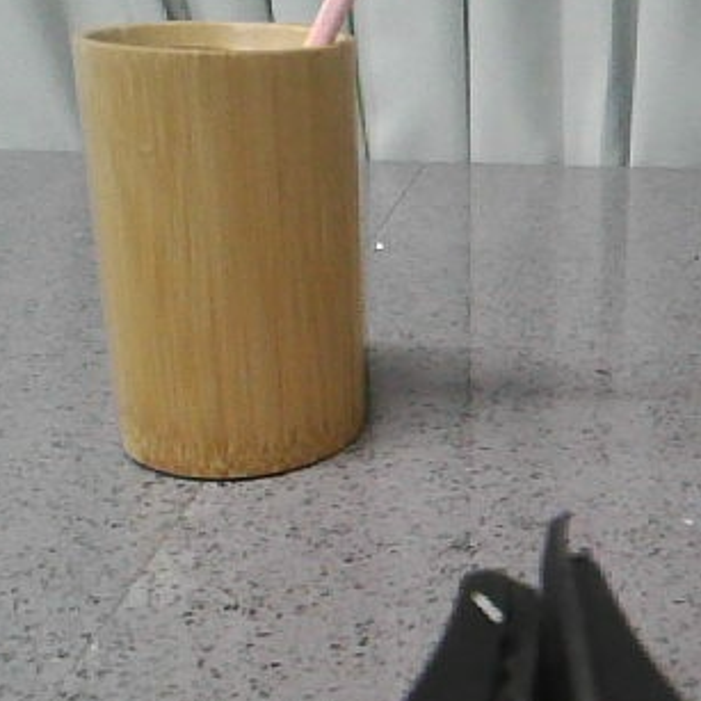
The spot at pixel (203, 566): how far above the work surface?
approximately 0.0 centimetres
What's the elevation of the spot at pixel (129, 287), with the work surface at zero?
approximately 6.1 centimetres
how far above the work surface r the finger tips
approximately 9.8 centimetres
